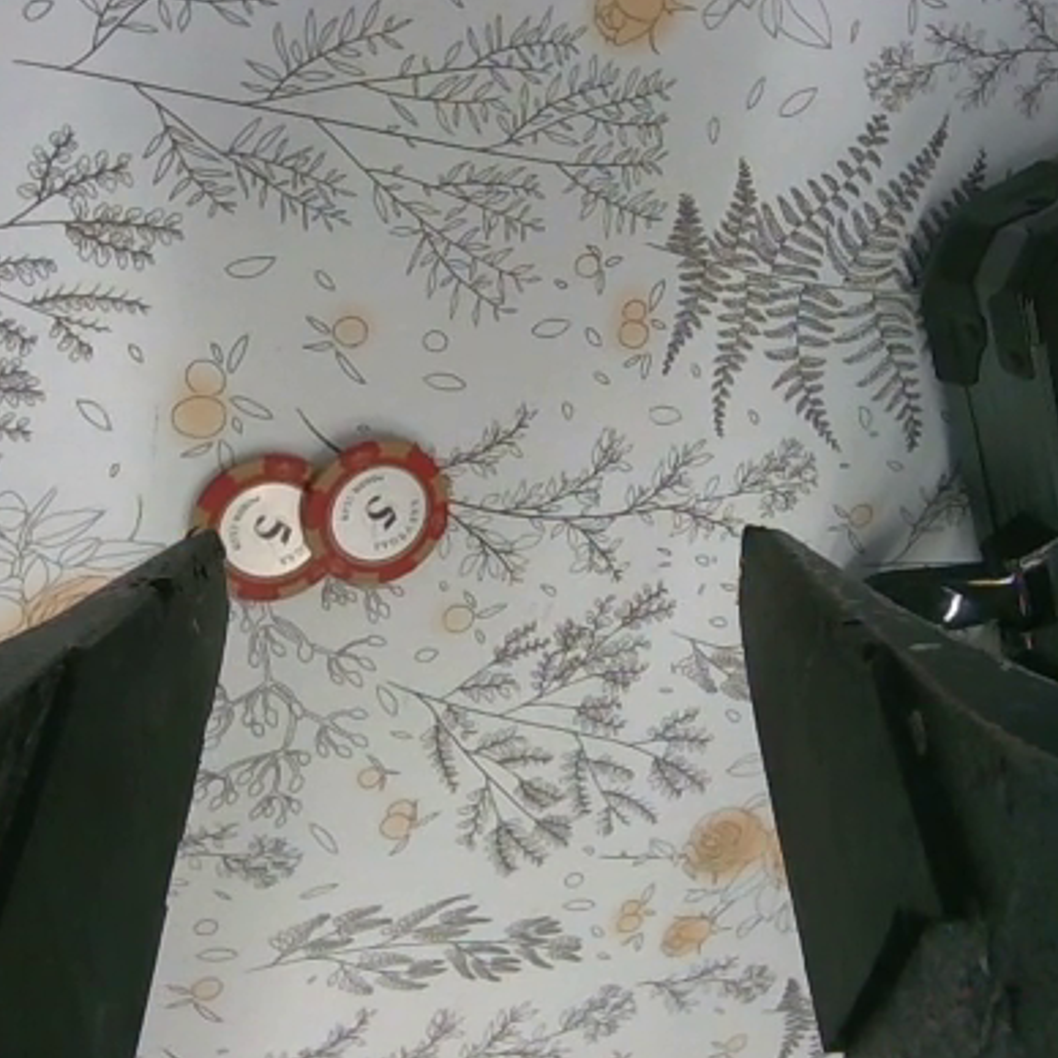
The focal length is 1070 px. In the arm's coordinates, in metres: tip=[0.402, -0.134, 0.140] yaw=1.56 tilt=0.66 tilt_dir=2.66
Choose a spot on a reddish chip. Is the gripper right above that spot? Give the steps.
Reddish chip: at (377, 503)
Where the gripper would land: (312, 363)
Error right in the picture ≈ 0.013 m
Error up in the picture ≈ -0.037 m
Picture right, in the arm's axes = (cos(yaw), sin(yaw)) = (cos(1.56), sin(1.56)) = (0.011, 1.000)
Picture up, in the arm's axes = (-sin(yaw), cos(yaw)) = (-1.000, 0.011)
Move = error right × picture right + error up × picture up = 0.013 × (0.011, 1.000) + (-0.037) × (-1.000, 0.011) = (0.037, 0.013) m
Target = tip + move = (0.402, -0.134) + (0.037, 0.013) = (0.439, -0.121) m
Length of the move = √(0.037² + 0.013²) = 0.039 m
Lined up (within 0.02 m)? 0.039 ≥ 0.02, so no
